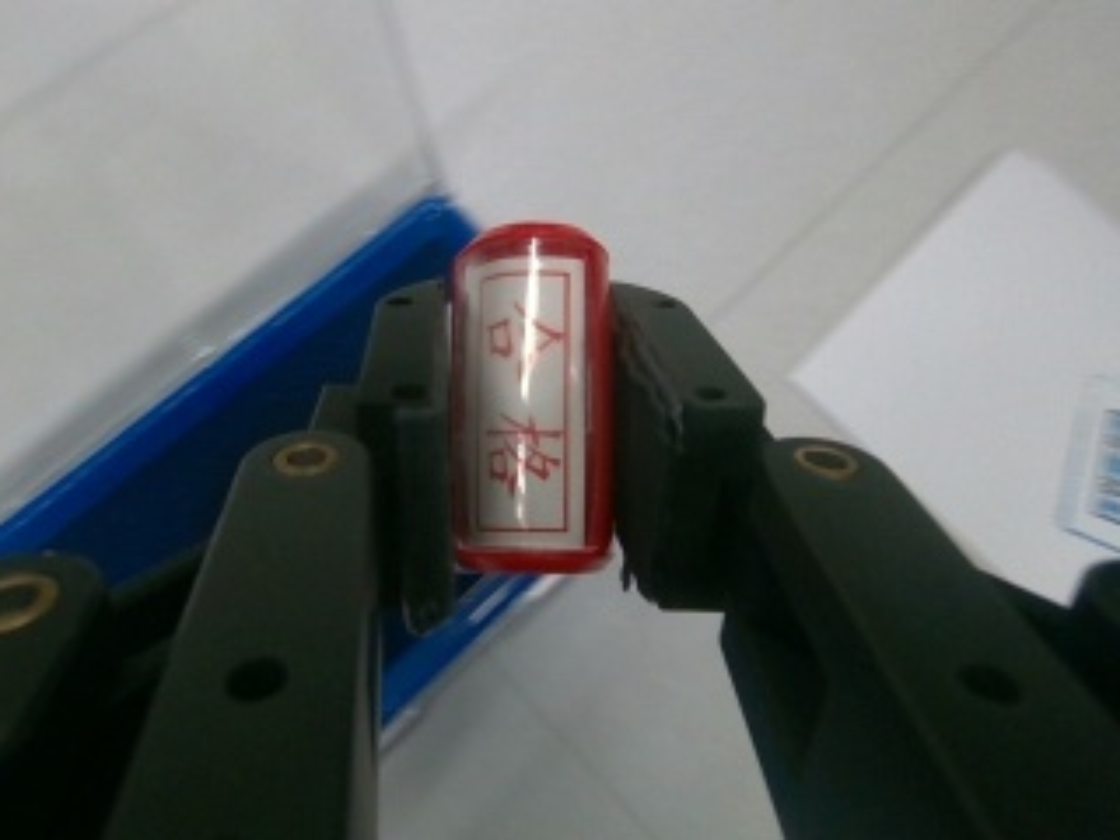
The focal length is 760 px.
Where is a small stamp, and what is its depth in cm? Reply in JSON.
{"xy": [530, 400], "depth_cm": 10.2}
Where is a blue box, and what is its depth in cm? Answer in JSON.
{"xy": [239, 400], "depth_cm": 16.6}
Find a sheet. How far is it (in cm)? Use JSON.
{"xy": [1009, 351], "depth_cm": 19.6}
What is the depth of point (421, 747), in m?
0.163
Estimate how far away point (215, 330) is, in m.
0.183
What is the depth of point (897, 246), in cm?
20.2
